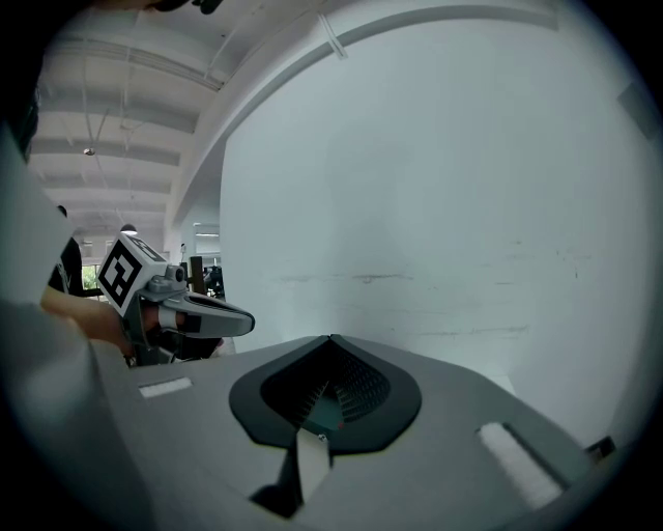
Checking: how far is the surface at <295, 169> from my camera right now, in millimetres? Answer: 526
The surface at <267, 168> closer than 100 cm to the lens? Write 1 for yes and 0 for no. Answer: 1
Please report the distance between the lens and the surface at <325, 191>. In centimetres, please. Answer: 46.6
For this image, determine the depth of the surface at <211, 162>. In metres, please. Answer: 1.137
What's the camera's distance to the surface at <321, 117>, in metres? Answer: 0.459
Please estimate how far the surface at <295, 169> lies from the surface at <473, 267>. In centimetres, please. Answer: 62.6
